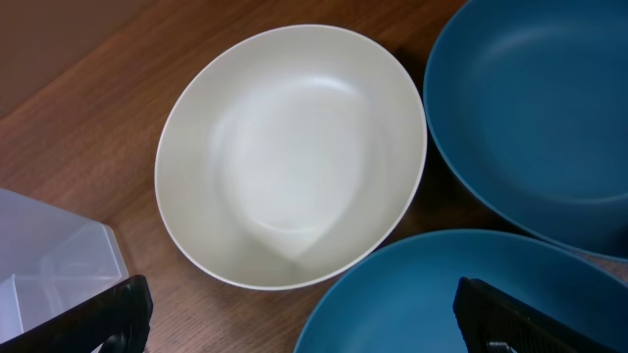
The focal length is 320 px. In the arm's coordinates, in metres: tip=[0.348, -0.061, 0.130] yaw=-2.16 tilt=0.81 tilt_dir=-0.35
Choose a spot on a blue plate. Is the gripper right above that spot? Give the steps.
Blue plate: pixel (385, 312)
Spot straight below the gripper: (354, 292)
Offset right in the image ≈ 0.016 m
Offset up in the image ≈ -0.012 m
Image right, in the arm's axes = (cos(yaw), sin(yaw)) = (cos(-2.16), sin(-2.16)) = (-0.556, -0.831)
Image up, in the arm's axes = (-sin(yaw), cos(yaw)) = (0.831, -0.556)
Move = offset right × image right + offset up × image up = 0.016 × (-0.556, -0.831) + (-0.012) × (0.831, -0.556) = (-0.019, -0.007) m
Target = tip + move = (0.348, -0.061) + (-0.019, -0.007) = (0.329, -0.068) m
Length of the move = √((-0.019)² + (-0.007)²) = 0.02025 m
Lined up (within 0.02 m)? 0.02025 ≥ 0.02, so no
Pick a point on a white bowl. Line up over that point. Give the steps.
White bowl: pixel (292, 143)
Spot straight below the gripper: (354, 292)
Offset right in the image ≈ -0.053 m
Offset up in the image ≈ 0.121 m
Image right, in the arm's axes = (cos(yaw), sin(yaw)) = (cos(-2.16), sin(-2.16)) = (-0.556, -0.831)
Image up, in the arm's axes = (-sin(yaw), cos(yaw)) = (0.831, -0.556)
Move = offset right × image right + offset up × image up = -0.053 × (-0.556, -0.831) + 0.121 × (0.831, -0.556) = (0.130, -0.023) m
Target = tip + move = (0.348, -0.061) + (0.130, -0.023) = (0.478, -0.084) m
Length of the move = √(0.130² + (-0.023)²) = 0.132 m
Lined up already (within 0.02 m)? 0.132 ≥ 0.02, so no
